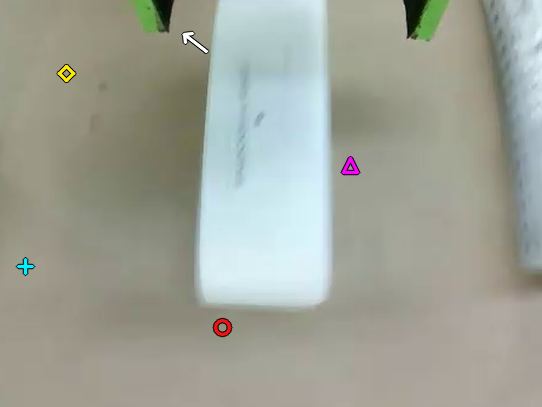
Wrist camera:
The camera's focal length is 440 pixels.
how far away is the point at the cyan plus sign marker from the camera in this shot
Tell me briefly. Looks like 0.218 m.
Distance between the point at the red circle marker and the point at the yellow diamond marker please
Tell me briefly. Around 0.171 m.
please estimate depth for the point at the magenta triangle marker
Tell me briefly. Maybe 0.244 m.
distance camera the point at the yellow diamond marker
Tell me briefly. Depth: 0.239 m.
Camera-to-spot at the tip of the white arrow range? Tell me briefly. Looks like 0.249 m.
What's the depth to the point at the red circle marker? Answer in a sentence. The point at the red circle marker sits about 0.223 m away.
